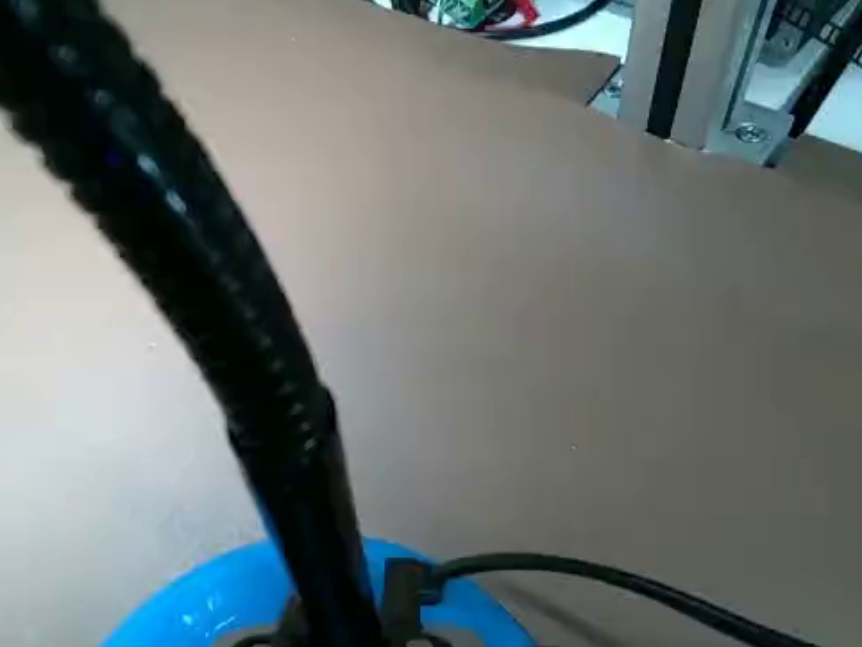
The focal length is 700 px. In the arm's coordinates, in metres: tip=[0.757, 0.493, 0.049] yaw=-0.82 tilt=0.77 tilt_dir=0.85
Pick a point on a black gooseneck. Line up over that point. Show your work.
Black gooseneck: at (185, 252)
Where the gripper would land: (363, 588)
Offset right in the image ~ 0.005 m (measured parallel to the ground, though from here the point appears left of the landing spot)
Offset up in the image ~ -0.013 m (measured parallel to the ground, though from here the point appears above the landing spot)
Image right, in the arm's axes = (cos(yaw), sin(yaw)) = (cos(-0.82), sin(-0.82)) = (0.682, -0.731)
Image up, in the arm's axes = (-sin(yaw), cos(yaw)) = (0.731, 0.682)
Move = offset right * image right + offset up * image up = 0.005 * (0.682, -0.731) + (-0.013) * (0.731, 0.682) = (-0.006, -0.013) m
New position = tip + move = (0.757, 0.493) + (-0.006, -0.013) = (0.751, 0.480) m
Distance to move = sqrt((-0.006)**2 + (-0.013)**2) = 0.014 m
Lined up before moving (within 0.02 m)? 0.014 < 0.02, so yes
